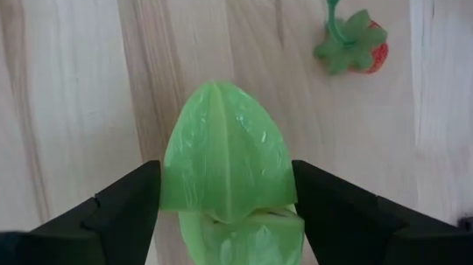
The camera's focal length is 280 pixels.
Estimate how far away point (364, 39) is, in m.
0.119
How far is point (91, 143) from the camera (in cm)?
12.2
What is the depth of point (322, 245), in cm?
8.4
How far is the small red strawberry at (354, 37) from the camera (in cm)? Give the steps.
True span: about 2.5 cm
Edge pixels: (327, 31), (387, 46)
Span in pixels = sqrt((387 - 327)^2 + (46 - 31)^2) = 62 px
Depth = focal length * true span / span in pixels = 280 * 2.5 / 62 = 11.3 cm
